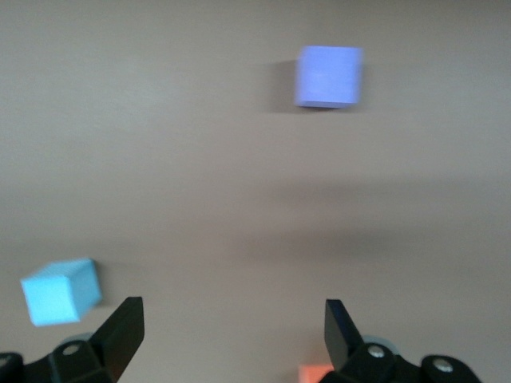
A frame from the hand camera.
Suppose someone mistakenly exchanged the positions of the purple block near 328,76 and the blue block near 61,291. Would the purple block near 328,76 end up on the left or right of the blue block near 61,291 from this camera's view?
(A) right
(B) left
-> B
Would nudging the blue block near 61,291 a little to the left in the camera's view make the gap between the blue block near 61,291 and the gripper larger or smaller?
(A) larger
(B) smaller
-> A
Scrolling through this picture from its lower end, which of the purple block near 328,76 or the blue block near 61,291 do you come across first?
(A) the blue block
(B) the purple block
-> A
